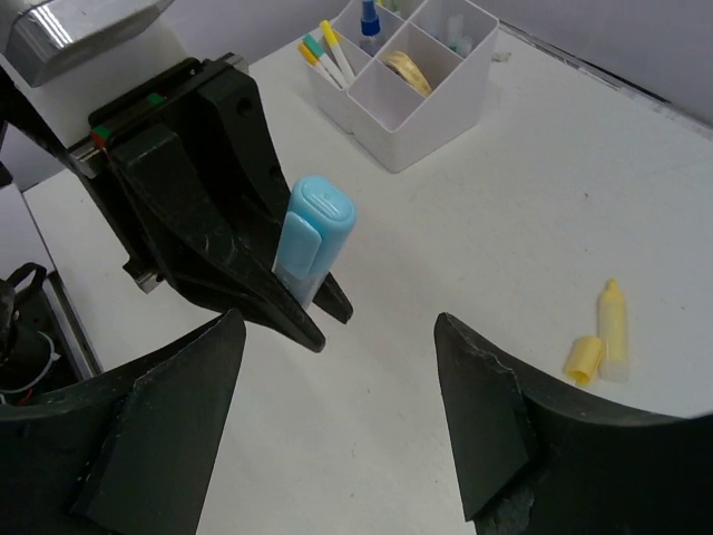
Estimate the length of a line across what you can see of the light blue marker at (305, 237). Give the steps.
Physical size ≈ 2.1 cm
Edge pixels: (284, 225), (336, 254)
Apparent size = √((336 − 284)² + (254 − 225)²) = 60 px
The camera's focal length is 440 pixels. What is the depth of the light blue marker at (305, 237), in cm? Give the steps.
Distance from the camera = focal length × physical size ÷ apparent size = 440 × 2.1 ÷ 60 = 15.4 cm
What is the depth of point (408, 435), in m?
0.39
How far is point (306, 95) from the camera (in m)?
0.63
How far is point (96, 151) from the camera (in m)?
0.15
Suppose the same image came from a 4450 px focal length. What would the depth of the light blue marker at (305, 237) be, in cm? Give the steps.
Distance from the camera = focal length × physical size ÷ apparent size = 4450 × 2.1 ÷ 60 = 155.8 cm
